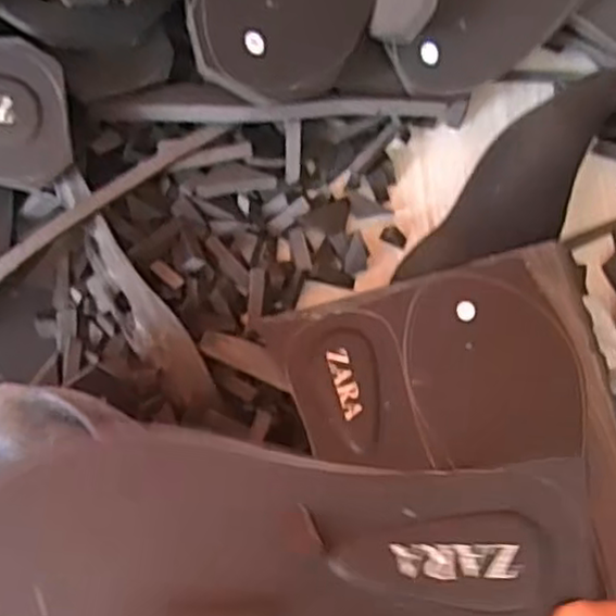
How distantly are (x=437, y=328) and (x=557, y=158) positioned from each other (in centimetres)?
14.4

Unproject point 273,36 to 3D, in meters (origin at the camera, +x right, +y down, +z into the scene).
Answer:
(-0.017, -0.160, 0.499)

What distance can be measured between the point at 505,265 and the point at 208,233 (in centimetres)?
20.2

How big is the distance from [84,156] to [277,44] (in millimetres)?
145

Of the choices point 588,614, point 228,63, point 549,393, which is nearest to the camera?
point 588,614

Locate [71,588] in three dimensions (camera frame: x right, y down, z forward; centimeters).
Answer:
(-8.5, 10.3, 26.8)

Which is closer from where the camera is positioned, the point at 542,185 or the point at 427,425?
the point at 427,425

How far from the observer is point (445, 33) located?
0.539 m

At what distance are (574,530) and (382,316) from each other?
232 mm

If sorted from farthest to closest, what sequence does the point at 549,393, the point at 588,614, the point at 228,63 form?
the point at 228,63
the point at 549,393
the point at 588,614

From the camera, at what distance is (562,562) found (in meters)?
0.257

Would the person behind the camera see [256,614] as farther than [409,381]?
No

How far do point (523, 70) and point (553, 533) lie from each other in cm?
42.9

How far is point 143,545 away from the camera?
0.892ft

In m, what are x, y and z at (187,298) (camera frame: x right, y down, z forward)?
(-0.077, -0.002, 0.513)

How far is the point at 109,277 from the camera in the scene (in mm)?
497

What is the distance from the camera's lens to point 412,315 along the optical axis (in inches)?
18.48

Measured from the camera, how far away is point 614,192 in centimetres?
56.4

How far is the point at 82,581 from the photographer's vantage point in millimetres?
268

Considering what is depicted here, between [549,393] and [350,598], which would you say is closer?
[350,598]

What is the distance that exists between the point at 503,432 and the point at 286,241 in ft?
0.695

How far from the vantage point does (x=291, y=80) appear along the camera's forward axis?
0.505m

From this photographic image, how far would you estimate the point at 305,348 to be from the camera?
47.2 cm
